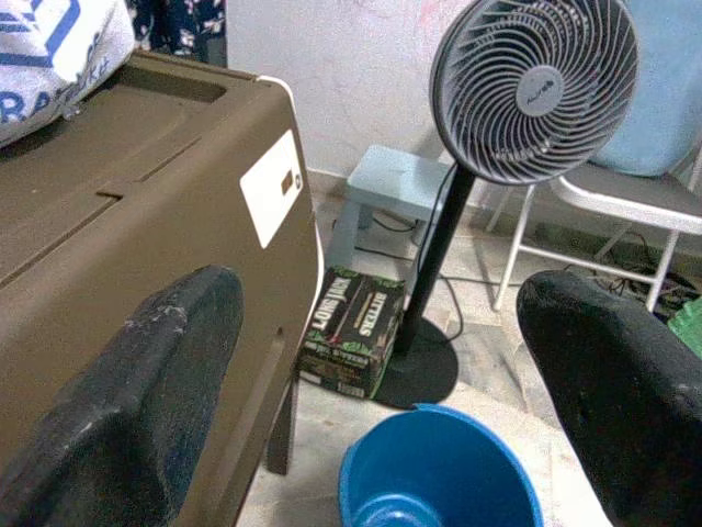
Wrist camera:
Input: At what distance from the camera does pixel column 67, row 70 appear?
[A] 378 millimetres
[B] 628 millimetres
[C] 228 millimetres
Output: [C]
Input: farther from camera: pixel column 31, row 275 or pixel column 448, row 58?
[A] pixel column 31, row 275
[B] pixel column 448, row 58
Output: [B]
Input: whats closer to the camera pixel column 233, row 214 or pixel column 567, row 136
[A] pixel column 567, row 136
[B] pixel column 233, row 214
Output: [B]
